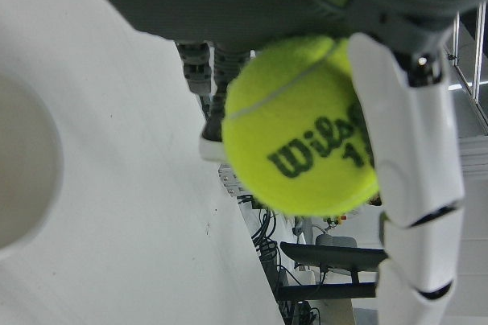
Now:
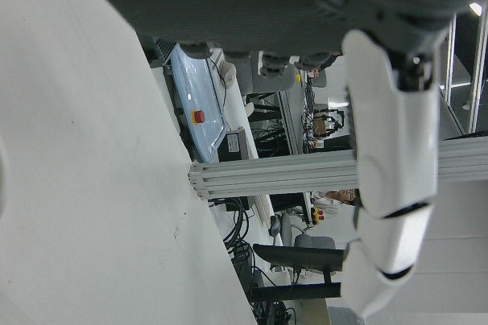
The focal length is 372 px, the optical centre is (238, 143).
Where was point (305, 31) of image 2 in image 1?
on the gripper
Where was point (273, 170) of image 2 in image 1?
hidden
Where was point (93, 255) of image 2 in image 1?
[131, 249]
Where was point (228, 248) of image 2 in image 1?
[256, 246]
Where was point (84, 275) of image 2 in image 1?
[122, 269]
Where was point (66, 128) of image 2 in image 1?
[105, 121]
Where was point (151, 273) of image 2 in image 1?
[185, 268]
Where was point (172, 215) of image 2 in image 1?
[204, 211]
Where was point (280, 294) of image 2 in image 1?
[306, 293]
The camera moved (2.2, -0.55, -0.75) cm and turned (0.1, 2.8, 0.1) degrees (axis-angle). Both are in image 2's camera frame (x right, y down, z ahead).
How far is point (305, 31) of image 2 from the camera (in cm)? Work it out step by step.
In image 1: it moves with the camera, so can't triangulate
Estimated depth ≈ 8.9 cm
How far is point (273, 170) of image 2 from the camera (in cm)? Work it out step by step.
In image 1: hidden, so can't triangulate
Estimated depth ≈ 63.7 cm
